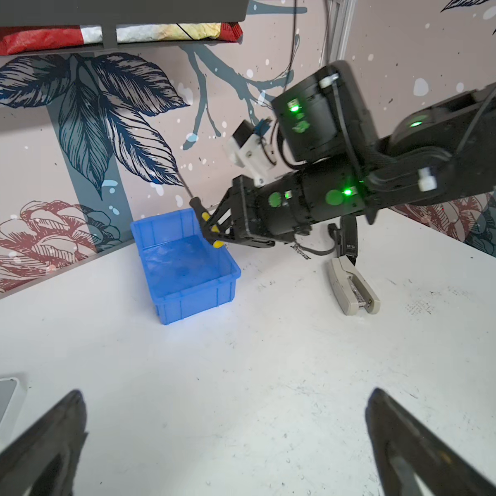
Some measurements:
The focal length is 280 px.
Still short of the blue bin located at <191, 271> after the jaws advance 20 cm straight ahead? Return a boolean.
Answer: true
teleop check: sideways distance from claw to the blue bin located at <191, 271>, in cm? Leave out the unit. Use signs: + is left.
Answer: 5.8
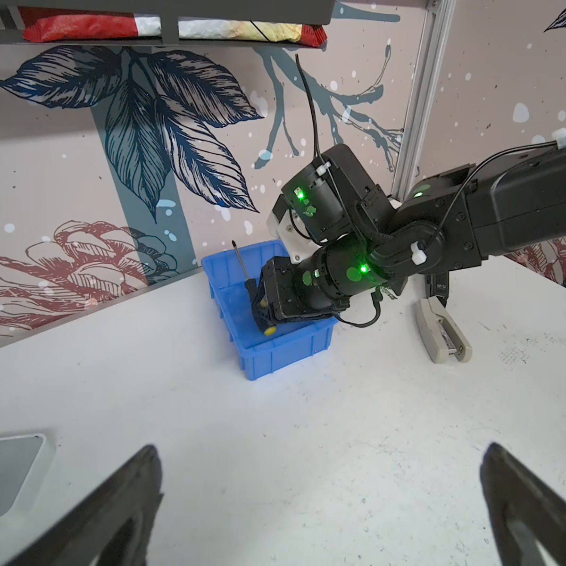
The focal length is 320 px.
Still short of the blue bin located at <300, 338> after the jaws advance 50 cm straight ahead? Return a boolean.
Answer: false
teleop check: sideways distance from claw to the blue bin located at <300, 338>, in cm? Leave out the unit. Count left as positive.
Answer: 2.3
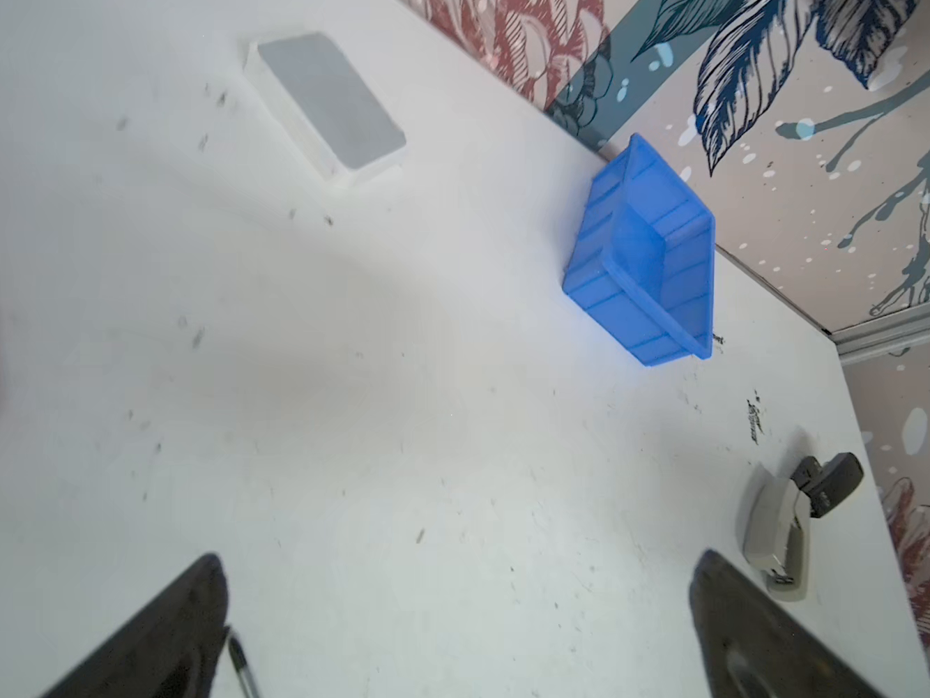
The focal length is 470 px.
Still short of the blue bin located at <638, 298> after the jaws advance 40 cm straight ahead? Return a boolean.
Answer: false
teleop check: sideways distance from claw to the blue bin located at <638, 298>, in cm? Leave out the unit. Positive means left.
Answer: -15.0
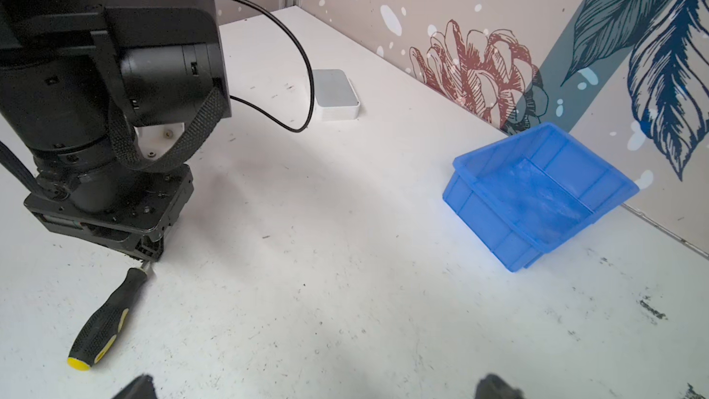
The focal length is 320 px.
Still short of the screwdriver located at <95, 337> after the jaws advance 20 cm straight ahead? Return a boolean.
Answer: false
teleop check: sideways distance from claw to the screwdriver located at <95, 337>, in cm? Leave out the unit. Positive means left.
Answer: 17.5
